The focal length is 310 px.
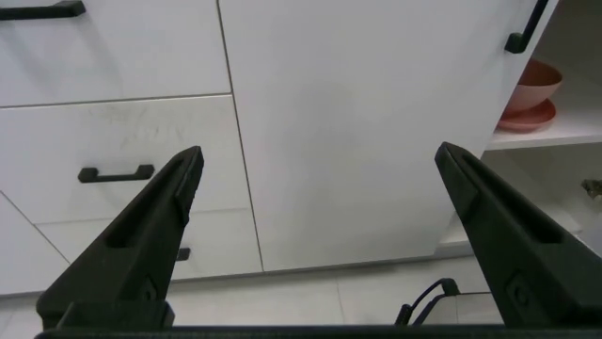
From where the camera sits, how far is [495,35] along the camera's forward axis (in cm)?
37.2

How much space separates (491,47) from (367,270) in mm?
551

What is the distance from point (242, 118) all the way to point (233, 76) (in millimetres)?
56

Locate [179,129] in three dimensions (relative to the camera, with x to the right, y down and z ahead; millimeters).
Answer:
(-162, -59, 405)

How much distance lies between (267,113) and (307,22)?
0.121 metres

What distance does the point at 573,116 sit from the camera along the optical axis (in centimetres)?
56.8

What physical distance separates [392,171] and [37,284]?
0.734 meters

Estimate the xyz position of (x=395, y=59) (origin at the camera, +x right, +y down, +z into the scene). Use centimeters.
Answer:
(11.4, -13.9, 37.7)

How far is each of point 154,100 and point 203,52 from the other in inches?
3.54

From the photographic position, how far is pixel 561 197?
752mm

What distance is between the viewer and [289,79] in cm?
37.6

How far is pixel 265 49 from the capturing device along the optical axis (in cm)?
34.9

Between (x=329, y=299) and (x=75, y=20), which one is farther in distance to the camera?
(x=329, y=299)

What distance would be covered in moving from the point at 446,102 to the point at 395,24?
0.461ft

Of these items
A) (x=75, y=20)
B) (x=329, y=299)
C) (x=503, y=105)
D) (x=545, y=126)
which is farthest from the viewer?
(x=329, y=299)

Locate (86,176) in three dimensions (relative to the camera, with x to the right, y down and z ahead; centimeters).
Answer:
(-30.0, 0.3, 42.5)

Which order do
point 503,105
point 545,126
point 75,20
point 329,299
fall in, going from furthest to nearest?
point 329,299, point 545,126, point 503,105, point 75,20

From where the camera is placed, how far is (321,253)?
2.060 ft

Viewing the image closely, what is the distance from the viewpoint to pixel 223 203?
19.70 inches

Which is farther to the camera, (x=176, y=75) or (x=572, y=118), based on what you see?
(x=572, y=118)

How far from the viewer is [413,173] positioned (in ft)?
1.677

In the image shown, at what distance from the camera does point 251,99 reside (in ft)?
1.269
